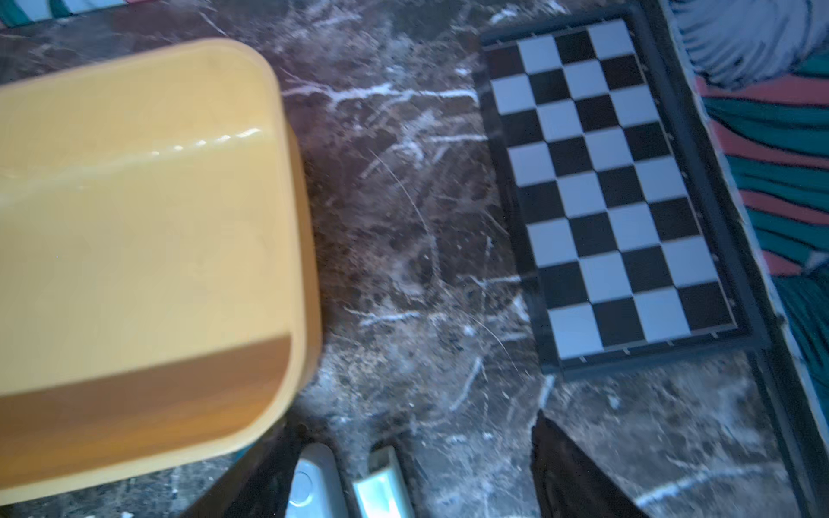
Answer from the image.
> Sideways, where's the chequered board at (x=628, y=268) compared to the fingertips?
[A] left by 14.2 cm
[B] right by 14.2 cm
B
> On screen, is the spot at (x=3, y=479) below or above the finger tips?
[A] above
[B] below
B
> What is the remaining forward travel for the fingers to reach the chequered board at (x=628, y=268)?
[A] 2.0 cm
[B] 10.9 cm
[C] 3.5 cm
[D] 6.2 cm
B
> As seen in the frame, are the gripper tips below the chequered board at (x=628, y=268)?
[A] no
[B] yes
B
